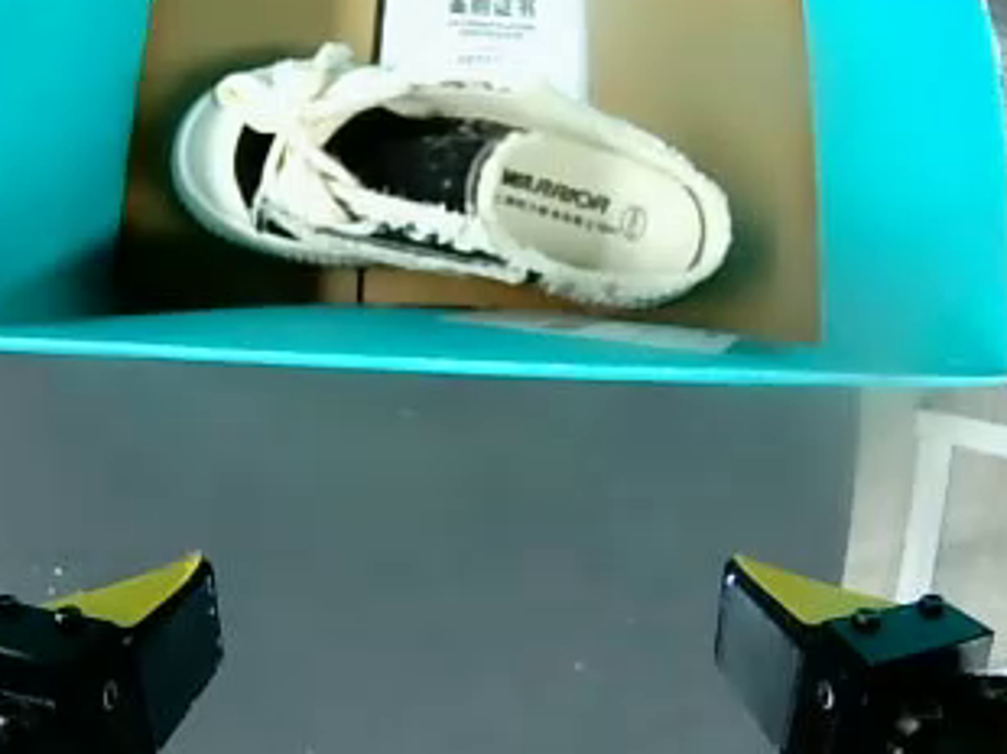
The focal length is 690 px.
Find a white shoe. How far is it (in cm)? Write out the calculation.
Position in the image: (323, 160)
Opposite edges: (440, 271), (468, 81)
Size in pixels = sqrt((468 - 440)^2 + (271 - 81)^2) = 192 px
Physical size ≈ 7.8 cm
Depth = focal length * physical size / size in pixels = 690 * 7.8 / 192 = 28.0 cm
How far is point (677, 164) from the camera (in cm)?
29.6
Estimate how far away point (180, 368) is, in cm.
34.7
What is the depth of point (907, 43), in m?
0.251
